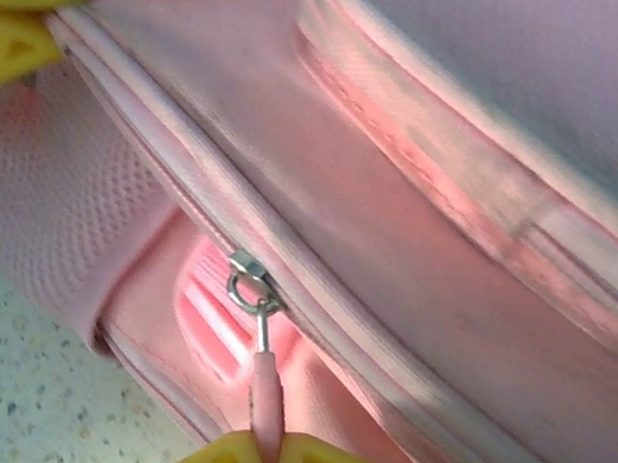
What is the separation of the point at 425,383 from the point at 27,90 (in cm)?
13.8

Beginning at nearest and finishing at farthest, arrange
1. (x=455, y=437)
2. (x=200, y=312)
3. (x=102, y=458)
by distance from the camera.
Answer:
(x=455, y=437) < (x=200, y=312) < (x=102, y=458)

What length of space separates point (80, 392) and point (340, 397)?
0.112 metres

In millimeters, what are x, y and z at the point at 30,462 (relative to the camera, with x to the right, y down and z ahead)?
(-94, 78, 173)

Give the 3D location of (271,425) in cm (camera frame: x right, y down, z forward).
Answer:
(-0.6, 3.2, 8.8)

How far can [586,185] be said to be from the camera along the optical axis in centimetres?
8.8

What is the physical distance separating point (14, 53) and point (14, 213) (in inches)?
2.21

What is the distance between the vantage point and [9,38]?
11.0 cm

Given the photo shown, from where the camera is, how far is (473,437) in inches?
3.62

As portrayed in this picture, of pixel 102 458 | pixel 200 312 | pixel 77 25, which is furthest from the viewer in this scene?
pixel 102 458

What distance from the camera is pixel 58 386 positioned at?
0.615 feet

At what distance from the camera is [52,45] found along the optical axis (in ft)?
0.385

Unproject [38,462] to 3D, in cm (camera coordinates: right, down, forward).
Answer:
(-9.1, 7.8, 17.3)

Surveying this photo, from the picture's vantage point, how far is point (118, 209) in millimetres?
143

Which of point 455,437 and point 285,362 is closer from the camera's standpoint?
point 455,437

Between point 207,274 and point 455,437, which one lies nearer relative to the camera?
point 455,437

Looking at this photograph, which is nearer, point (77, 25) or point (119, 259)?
point (77, 25)

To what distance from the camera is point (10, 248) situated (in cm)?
15.2

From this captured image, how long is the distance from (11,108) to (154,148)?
76 millimetres

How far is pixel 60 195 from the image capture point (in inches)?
5.90

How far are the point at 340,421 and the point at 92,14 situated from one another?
0.103m

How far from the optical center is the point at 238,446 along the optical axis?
0.082 metres

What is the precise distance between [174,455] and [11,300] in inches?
3.74
